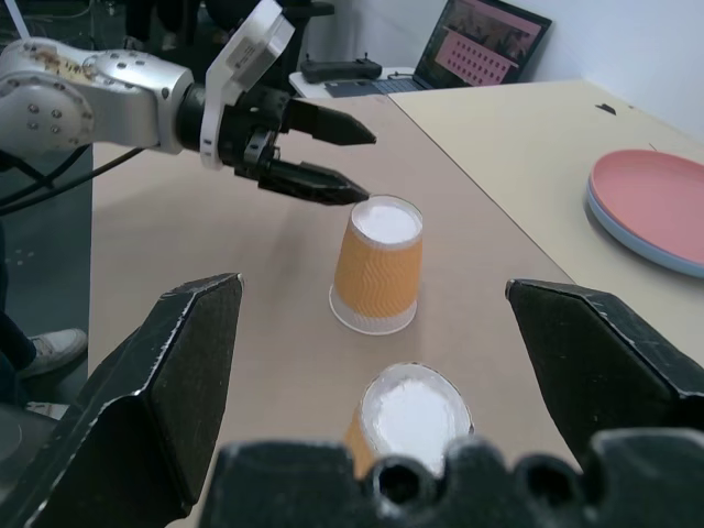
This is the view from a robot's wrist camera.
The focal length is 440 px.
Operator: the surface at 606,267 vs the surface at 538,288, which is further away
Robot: the surface at 606,267
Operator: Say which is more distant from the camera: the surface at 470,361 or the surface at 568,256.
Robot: the surface at 568,256
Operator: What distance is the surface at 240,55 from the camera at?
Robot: roughly 25.9 cm
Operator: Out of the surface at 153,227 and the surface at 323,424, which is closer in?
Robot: the surface at 323,424
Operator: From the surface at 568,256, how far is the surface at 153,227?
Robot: roughly 38.4 cm
